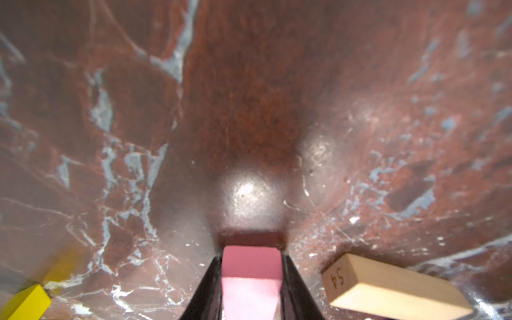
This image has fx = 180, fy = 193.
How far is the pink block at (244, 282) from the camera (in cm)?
8.2
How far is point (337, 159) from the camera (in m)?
0.07
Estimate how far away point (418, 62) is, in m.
0.05
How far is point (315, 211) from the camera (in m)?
0.08
